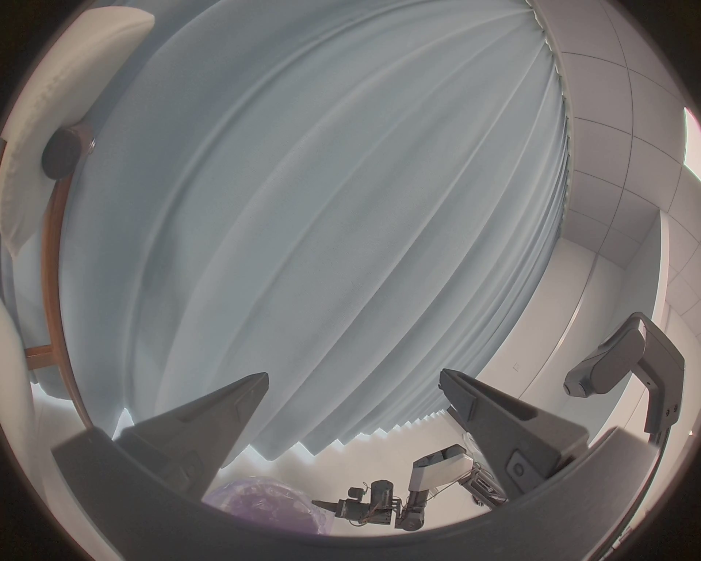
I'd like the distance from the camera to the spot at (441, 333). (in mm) about 528 mm
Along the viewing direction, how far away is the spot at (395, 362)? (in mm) about 536 mm
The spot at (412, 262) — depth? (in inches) about 15.1 in
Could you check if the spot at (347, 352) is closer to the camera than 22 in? yes
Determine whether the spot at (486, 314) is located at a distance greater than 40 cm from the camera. yes
